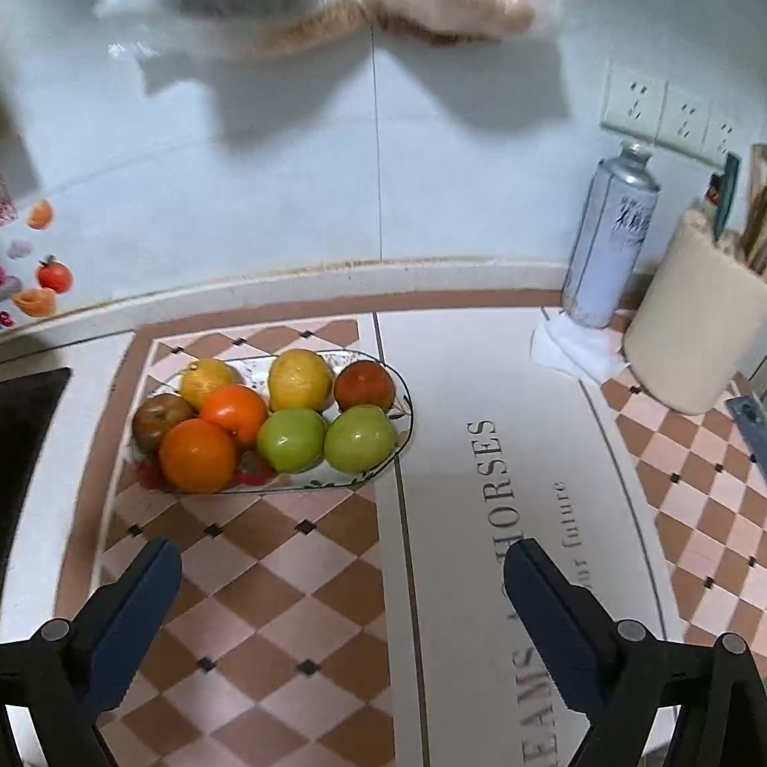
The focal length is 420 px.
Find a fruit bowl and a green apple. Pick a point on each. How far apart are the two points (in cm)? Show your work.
Fruit bowl: at (251, 370), depth: about 43.8 cm
Green apple: at (361, 437), depth: about 33.6 cm
Offset across the image: about 13.1 cm
Depth offset = 43.8 - 33.6 = 10.2 cm
Distance = sqrt(offset across the image^2 + depth offset^2) = sqrt(13.1^2 + 10.2^2) = 16.6 cm
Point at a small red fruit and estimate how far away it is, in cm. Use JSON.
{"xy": [53, 276], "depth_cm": 45.6}
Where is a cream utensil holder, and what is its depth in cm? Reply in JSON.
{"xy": [680, 315], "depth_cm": 32.5}
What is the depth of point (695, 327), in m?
0.312
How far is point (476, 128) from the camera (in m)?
0.349
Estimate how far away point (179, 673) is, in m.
0.280
